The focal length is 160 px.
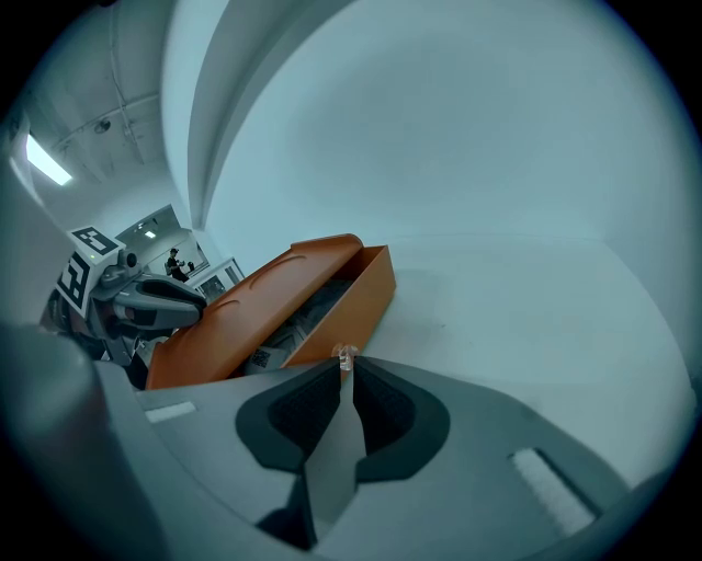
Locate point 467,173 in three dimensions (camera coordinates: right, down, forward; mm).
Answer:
(200, -180, 221)

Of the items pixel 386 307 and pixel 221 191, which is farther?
pixel 221 191

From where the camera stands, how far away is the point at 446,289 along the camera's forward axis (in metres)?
0.187

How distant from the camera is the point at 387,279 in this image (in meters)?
0.187

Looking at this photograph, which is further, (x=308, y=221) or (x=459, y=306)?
(x=308, y=221)

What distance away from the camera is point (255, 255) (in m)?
1.114

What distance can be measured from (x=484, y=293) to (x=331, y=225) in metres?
0.432

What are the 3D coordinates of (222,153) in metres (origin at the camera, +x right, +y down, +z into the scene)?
(-0.700, -0.677, 0.634)

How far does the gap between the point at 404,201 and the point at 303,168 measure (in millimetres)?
312

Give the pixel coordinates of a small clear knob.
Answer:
(346,355)

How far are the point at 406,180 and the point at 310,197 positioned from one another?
29.9cm

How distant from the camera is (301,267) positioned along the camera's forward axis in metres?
0.177

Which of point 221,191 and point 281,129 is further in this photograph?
point 221,191

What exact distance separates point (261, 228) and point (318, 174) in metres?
0.552

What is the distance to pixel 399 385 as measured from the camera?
67 millimetres

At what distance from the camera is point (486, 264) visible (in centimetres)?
19.1

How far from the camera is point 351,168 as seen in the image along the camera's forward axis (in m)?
0.343

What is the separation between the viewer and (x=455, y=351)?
0.123 meters
